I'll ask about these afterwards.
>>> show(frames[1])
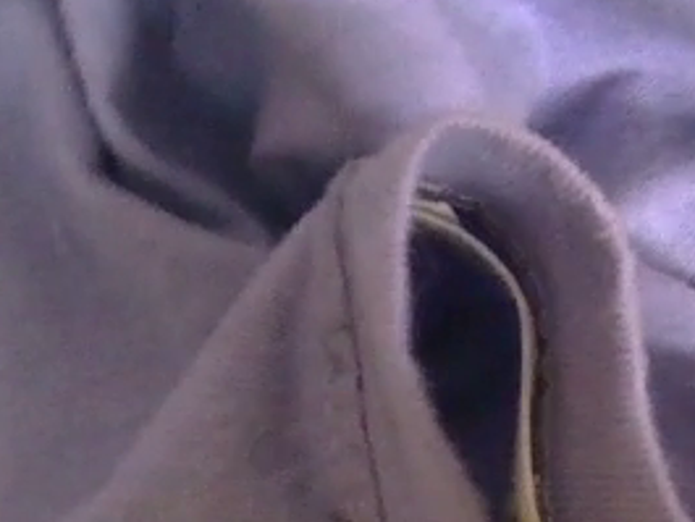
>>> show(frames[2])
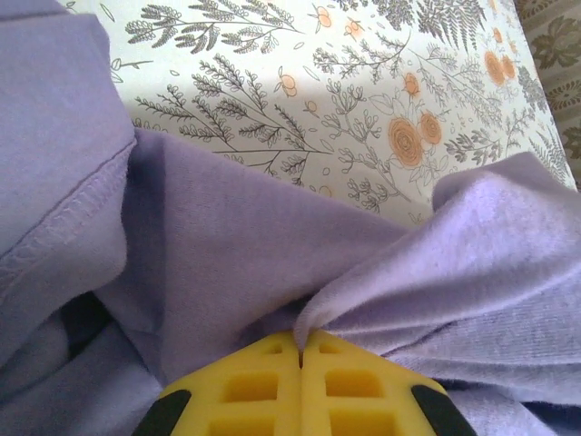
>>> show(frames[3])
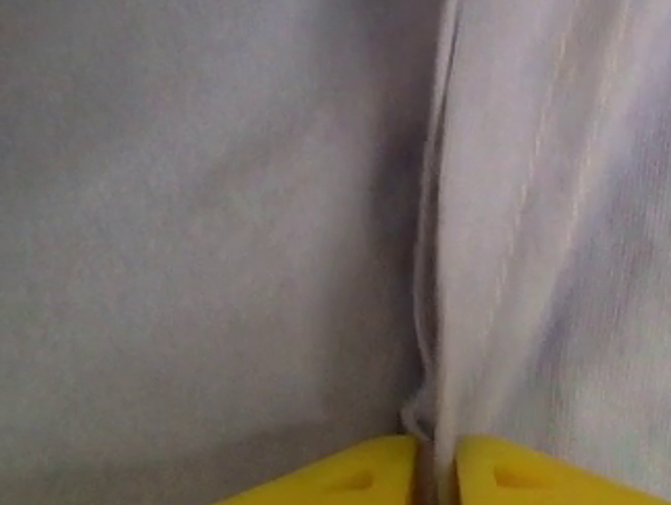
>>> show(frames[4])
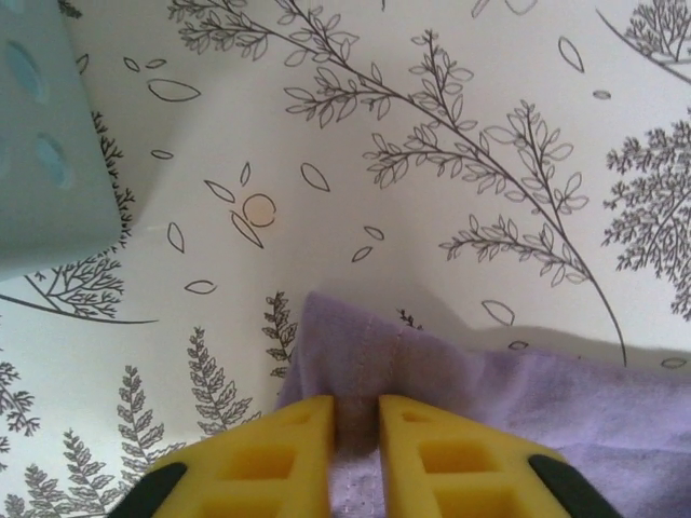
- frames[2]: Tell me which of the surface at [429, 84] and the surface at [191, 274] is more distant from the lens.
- the surface at [429, 84]
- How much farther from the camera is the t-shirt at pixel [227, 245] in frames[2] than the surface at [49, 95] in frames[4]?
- 2.6 cm
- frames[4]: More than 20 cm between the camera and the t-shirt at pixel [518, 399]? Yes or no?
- no
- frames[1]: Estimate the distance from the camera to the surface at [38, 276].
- 13.5 cm
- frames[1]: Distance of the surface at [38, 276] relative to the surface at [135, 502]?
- 4.2 cm
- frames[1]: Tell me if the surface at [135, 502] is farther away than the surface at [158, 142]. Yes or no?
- no
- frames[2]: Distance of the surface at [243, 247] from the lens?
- 9.8 cm
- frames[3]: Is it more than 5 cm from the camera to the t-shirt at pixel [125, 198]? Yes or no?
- yes
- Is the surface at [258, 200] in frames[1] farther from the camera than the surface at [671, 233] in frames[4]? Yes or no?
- yes
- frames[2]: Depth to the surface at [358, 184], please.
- 22.8 cm
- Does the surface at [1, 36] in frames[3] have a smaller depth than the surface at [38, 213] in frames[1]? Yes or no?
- yes
